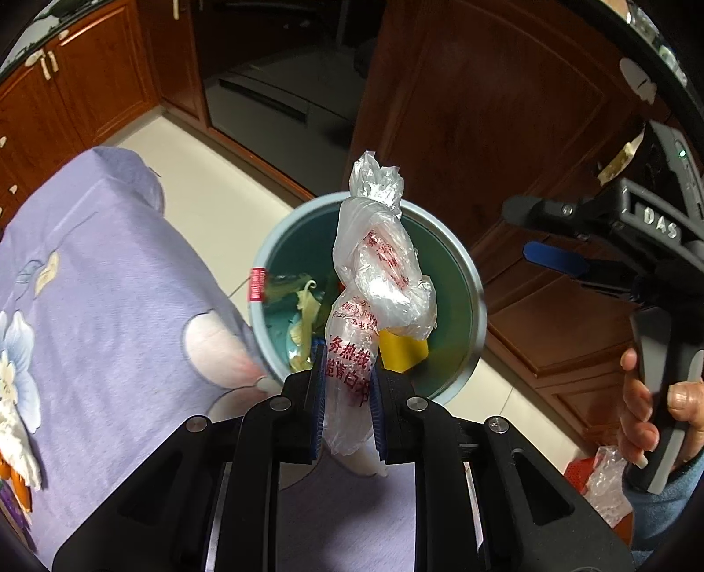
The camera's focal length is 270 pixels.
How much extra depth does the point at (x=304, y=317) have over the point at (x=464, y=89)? About 151 mm.
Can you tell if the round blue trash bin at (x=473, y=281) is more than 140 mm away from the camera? Yes
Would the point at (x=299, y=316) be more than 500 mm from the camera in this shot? No
